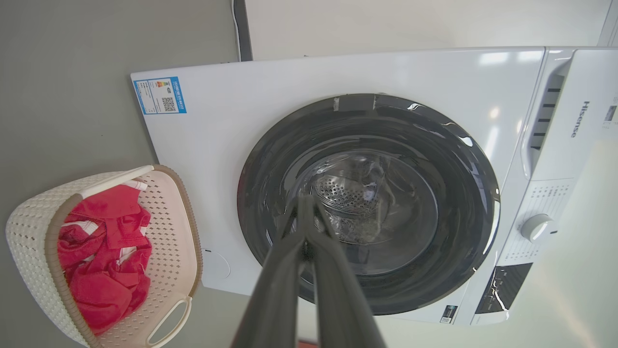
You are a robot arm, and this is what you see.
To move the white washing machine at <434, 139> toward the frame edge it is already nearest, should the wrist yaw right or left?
left
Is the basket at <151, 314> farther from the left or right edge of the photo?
right
